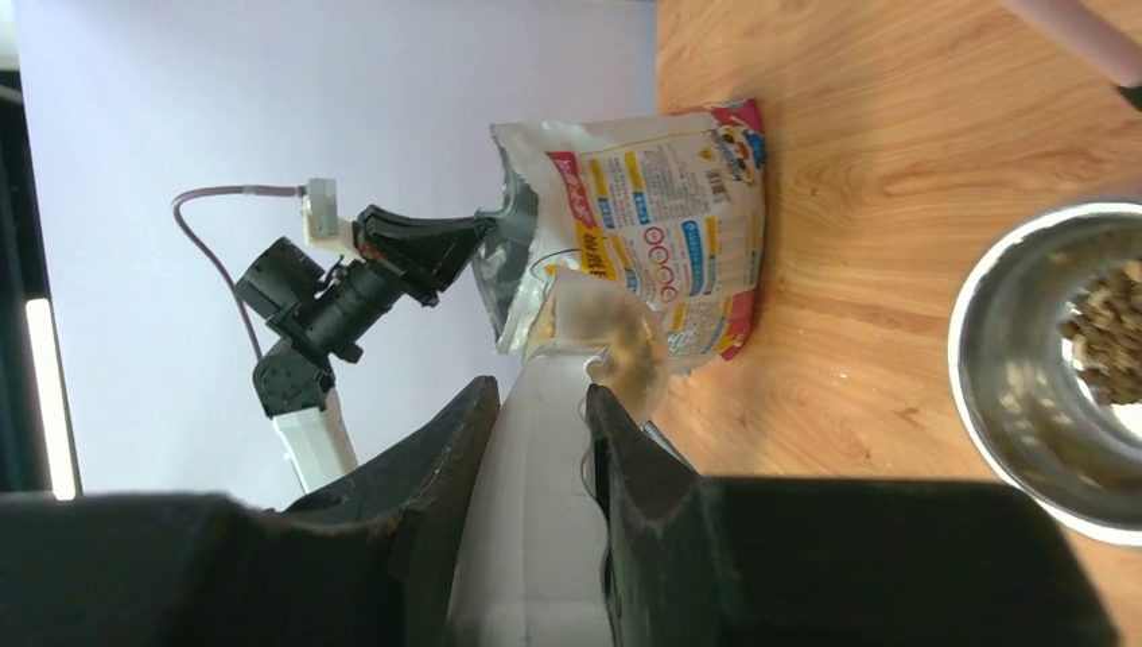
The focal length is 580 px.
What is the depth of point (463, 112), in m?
0.919
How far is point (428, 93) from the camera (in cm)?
90.6
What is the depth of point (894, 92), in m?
0.398
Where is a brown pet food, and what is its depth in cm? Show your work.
Location: (1104, 329)
Edges: (1100, 278), (1100, 402)
Apparent size = 402 - 278 = 124 px
Physical size ≈ 5.6 cm
Depth = focal length · physical size / apparent size = 580 · 5.6 / 124 = 26.2 cm
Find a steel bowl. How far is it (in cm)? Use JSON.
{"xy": [1056, 441], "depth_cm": 26.6}
